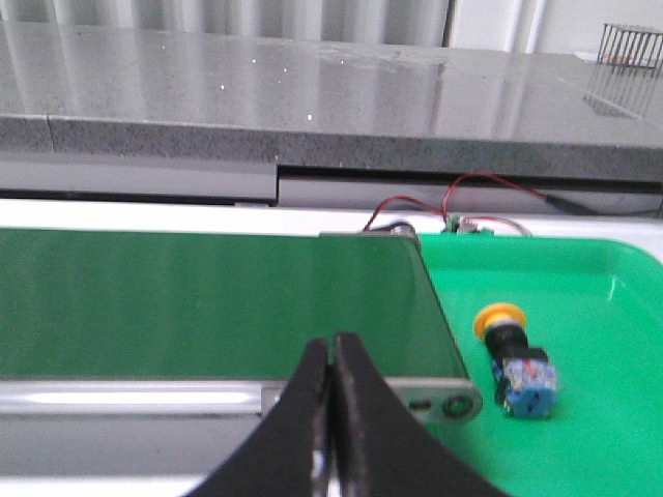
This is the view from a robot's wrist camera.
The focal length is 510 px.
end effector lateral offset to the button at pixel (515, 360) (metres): right by 0.118
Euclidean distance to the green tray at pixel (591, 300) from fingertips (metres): 0.410
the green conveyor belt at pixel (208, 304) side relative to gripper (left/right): left
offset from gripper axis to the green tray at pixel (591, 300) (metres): right by 0.227 and down by 0.142
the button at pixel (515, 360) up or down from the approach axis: down
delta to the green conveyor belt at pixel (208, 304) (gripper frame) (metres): left by 0.077, down by 0.078 and forward by 0.180
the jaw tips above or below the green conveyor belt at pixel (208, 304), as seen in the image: below
